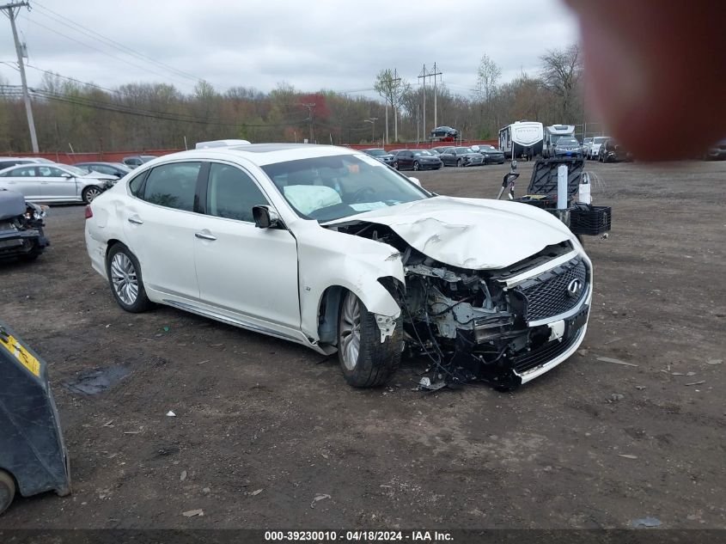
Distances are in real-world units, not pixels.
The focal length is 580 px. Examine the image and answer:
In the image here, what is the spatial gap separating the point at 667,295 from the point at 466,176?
21300 millimetres

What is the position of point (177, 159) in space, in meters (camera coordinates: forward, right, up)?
(5.73, -1.82, 1.10)

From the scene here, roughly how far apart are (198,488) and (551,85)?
9.48ft

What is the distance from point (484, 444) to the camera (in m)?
3.42

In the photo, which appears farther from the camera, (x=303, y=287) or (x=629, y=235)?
(x=629, y=235)

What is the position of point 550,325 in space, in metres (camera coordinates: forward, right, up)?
(3.96, 1.27, -0.36)

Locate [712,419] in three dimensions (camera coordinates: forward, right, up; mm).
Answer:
(3557, 2129, -900)

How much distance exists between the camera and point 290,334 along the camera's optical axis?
4586mm

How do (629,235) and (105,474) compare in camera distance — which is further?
(629,235)

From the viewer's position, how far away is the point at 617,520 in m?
2.70

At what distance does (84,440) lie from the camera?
145 inches

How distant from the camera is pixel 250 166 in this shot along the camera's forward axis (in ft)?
16.4

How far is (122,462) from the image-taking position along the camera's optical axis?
341 cm

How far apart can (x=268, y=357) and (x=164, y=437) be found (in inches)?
53.0

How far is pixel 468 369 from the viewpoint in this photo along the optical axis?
3973mm

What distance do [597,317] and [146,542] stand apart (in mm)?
4327

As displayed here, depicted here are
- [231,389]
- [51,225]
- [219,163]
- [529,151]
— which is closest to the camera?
[231,389]

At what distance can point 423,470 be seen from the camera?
3.19m

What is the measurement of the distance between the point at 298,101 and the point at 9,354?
438 cm

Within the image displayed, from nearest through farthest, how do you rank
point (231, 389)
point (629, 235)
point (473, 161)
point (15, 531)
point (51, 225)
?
1. point (15, 531)
2. point (231, 389)
3. point (629, 235)
4. point (51, 225)
5. point (473, 161)

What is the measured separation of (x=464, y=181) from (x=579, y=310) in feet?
64.7

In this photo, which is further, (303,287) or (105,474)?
(303,287)

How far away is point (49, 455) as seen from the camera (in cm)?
301
